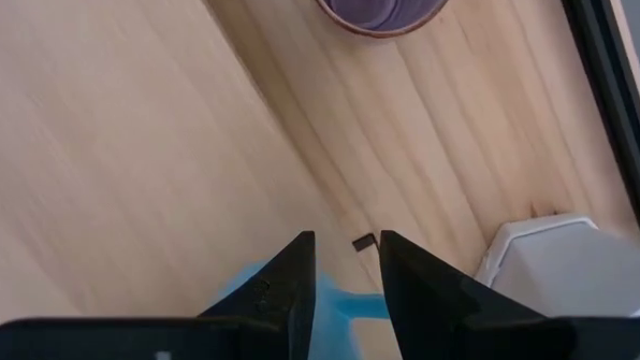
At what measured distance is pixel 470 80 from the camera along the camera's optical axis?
29.8 centimetres

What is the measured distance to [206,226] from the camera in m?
0.172

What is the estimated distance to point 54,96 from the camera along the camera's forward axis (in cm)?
15.5

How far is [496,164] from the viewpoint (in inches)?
12.48

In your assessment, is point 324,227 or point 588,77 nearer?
point 324,227

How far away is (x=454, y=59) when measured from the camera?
293 mm

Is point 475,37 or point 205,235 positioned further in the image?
point 475,37

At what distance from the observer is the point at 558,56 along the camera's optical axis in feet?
0.961

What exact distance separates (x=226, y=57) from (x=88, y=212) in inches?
4.05

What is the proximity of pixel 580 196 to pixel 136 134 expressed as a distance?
371mm

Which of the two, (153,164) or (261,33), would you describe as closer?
(153,164)

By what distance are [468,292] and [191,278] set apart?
151 mm

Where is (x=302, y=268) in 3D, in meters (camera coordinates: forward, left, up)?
(0.077, 0.004, -0.020)

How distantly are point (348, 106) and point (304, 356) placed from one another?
24.8 centimetres

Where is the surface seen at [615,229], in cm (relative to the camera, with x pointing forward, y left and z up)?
(33.3, -28.6, -4.8)

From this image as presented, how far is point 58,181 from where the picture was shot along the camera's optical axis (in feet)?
0.543

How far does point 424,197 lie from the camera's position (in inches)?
12.76

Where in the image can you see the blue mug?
(332, 335)
